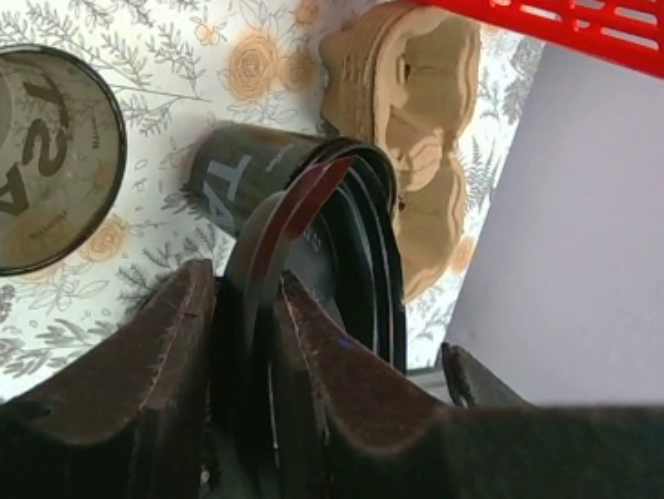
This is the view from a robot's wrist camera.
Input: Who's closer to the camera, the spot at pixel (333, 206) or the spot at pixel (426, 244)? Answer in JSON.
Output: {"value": "spot at pixel (333, 206)"}
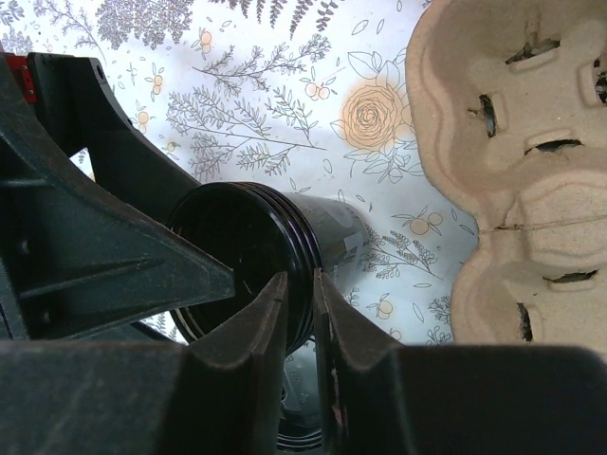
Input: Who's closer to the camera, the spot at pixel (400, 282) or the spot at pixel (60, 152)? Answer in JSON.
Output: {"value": "spot at pixel (60, 152)"}
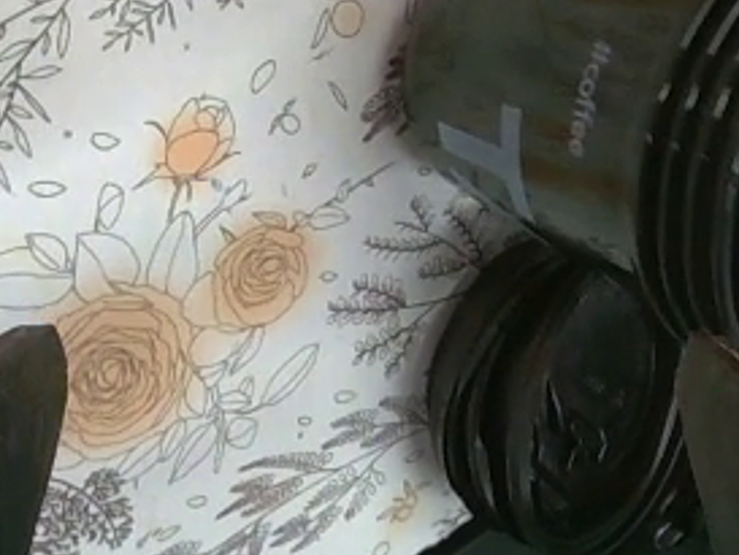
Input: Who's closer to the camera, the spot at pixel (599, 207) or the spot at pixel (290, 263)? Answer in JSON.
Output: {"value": "spot at pixel (599, 207)"}
